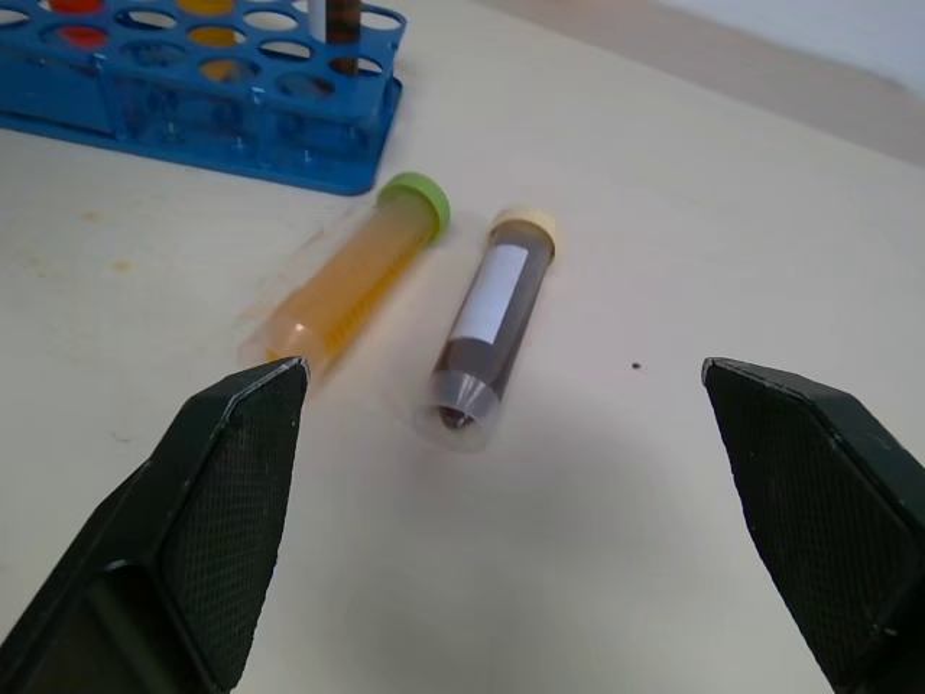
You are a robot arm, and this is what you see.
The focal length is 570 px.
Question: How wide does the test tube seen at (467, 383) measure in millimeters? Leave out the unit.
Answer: 28

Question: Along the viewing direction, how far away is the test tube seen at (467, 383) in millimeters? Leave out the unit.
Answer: 203

